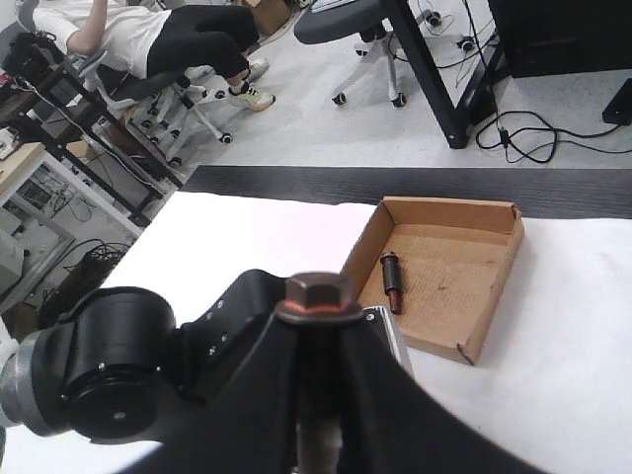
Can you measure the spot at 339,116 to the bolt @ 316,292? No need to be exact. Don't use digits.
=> Seven feet
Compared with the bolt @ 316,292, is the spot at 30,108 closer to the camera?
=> No
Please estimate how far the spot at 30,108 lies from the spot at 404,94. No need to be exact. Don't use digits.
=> Five feet
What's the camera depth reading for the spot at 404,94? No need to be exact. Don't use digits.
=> Seven feet
